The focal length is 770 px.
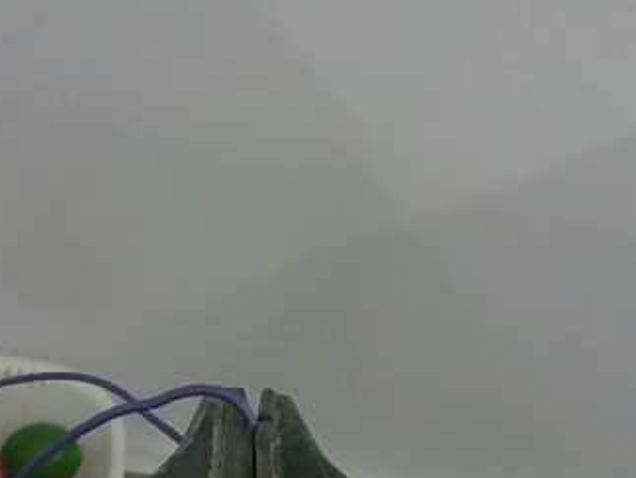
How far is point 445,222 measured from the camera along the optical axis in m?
0.756

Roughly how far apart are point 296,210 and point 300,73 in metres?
0.134

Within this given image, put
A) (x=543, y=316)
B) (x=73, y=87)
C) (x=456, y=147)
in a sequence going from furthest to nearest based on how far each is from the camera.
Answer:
(x=543, y=316), (x=456, y=147), (x=73, y=87)

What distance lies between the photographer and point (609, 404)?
0.918 meters

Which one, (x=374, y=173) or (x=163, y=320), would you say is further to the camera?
(x=163, y=320)

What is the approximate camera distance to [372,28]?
64.3 cm

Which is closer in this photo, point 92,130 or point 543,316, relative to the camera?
point 92,130

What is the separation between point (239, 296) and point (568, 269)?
0.337m

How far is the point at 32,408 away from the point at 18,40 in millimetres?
368

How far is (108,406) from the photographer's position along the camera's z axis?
2.491 feet

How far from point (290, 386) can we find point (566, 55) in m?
0.442

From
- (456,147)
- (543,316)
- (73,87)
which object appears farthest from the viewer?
(543,316)

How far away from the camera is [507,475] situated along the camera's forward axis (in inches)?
38.56

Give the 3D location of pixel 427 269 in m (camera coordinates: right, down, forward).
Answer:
(0.110, 0.032, 0.786)

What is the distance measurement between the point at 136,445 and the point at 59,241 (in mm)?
293

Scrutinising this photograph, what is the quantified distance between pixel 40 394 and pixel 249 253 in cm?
26.0

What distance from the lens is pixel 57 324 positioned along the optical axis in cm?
78.6

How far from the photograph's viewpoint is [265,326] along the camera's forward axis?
81.0 cm

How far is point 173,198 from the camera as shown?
71.6 centimetres

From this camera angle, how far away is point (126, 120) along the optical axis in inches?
26.34

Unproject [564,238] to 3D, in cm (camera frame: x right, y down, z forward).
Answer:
(24.3, 0.0, 77.7)

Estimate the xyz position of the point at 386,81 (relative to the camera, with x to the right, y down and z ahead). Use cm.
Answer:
(5.7, -13.2, 67.0)

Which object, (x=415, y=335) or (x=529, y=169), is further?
(x=415, y=335)
